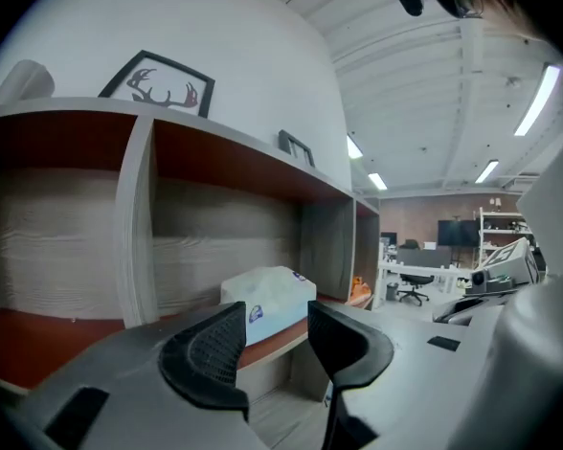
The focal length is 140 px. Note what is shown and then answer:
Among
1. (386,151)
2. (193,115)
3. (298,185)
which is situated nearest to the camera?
(193,115)

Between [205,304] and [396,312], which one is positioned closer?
[205,304]

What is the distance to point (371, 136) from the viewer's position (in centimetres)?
211.4

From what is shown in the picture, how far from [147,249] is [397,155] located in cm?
383.9

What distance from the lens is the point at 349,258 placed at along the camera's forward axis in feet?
0.854

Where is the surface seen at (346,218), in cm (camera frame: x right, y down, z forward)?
(12.7, -1.3, 27.2)

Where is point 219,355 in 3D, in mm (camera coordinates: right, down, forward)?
(-36, 77, 62)

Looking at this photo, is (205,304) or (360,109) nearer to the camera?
(205,304)

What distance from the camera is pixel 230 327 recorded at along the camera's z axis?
0.250 feet

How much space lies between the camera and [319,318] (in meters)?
0.077

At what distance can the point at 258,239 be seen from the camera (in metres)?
0.272

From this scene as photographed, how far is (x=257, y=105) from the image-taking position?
27.2cm

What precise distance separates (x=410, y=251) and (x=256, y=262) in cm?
249.1

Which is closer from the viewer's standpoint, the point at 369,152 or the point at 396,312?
the point at 396,312

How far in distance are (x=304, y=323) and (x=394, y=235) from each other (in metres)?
5.077

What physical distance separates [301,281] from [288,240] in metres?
0.139

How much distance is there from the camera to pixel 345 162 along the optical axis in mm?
573

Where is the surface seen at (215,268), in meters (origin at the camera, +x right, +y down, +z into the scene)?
(-0.106, 0.070, 0.214)

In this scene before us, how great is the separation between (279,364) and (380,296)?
9.973ft

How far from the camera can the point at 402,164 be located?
107.73 inches

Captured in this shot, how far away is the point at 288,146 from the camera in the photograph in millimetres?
300

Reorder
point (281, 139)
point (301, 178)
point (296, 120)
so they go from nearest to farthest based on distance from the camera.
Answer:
point (301, 178) < point (281, 139) < point (296, 120)

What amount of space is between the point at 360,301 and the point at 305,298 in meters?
0.284
